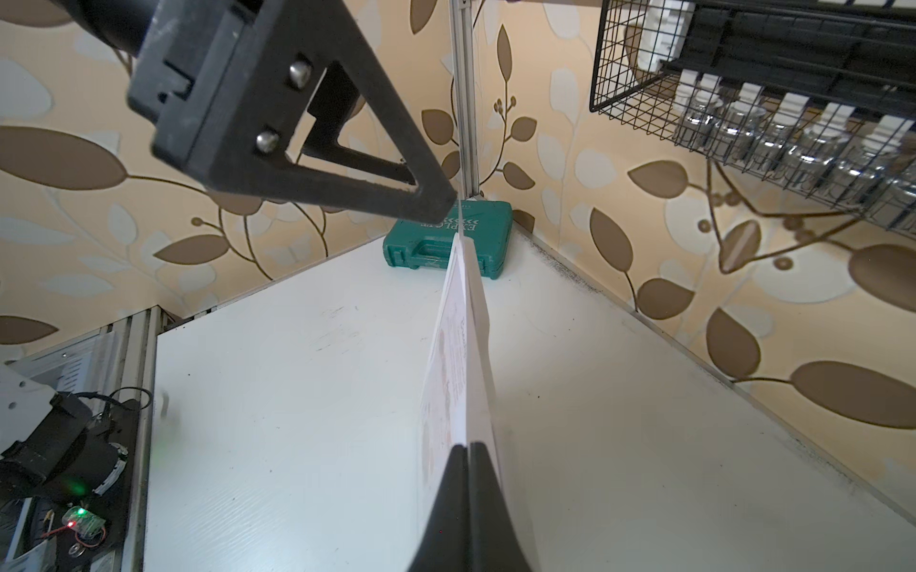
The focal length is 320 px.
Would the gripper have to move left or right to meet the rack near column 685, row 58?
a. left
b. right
b
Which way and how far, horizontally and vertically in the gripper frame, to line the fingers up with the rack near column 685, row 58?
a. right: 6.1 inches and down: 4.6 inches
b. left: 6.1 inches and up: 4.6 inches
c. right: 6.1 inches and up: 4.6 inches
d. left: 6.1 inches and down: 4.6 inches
c
